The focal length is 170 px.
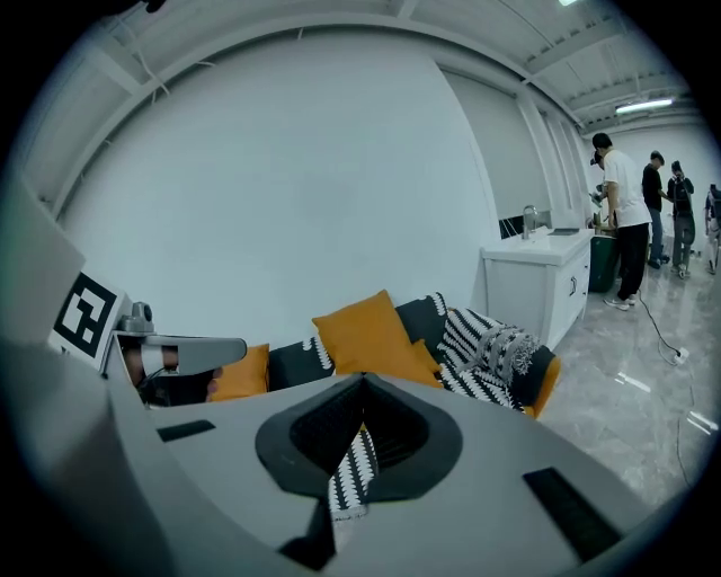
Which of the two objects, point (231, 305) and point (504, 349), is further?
point (231, 305)

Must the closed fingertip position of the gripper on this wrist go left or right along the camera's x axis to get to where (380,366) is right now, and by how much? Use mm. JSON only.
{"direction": "right", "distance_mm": 71}

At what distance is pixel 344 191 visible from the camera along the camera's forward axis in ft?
2.511

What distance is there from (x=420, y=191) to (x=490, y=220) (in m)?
0.571

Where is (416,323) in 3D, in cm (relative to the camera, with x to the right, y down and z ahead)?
(27.8, 18.9, 86.4)

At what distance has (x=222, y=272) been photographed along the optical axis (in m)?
0.712

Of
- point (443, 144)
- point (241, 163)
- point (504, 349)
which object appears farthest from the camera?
point (443, 144)

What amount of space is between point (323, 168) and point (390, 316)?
2.556 feet

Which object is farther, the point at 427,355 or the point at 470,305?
the point at 470,305

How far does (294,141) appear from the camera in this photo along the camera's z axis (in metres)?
0.667

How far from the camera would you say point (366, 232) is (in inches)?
32.35

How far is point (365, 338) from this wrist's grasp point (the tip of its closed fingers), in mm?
591

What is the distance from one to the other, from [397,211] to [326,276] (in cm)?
49.5

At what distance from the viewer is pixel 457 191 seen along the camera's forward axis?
878mm

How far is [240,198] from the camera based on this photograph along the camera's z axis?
67.2 centimetres

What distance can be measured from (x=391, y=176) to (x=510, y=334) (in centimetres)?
91.6

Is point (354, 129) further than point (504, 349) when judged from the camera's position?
Yes

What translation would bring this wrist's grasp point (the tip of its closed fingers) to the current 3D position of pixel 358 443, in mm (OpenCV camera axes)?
(-10, 510, 384)

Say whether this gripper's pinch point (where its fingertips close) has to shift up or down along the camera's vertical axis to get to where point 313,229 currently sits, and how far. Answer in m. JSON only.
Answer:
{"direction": "up", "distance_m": 0.333}

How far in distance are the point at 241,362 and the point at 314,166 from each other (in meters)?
1.008

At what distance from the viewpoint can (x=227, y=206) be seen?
2.175 feet

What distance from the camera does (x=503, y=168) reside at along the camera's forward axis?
3.688 ft

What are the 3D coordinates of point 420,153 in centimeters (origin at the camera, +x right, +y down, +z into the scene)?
(32.7, -76.5, 79.8)

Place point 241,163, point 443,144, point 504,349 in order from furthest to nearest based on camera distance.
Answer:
1. point 443,144
2. point 241,163
3. point 504,349

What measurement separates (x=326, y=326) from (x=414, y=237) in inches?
25.04

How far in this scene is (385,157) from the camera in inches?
30.27

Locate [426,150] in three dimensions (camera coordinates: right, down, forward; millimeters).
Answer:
(366, -800, 799)
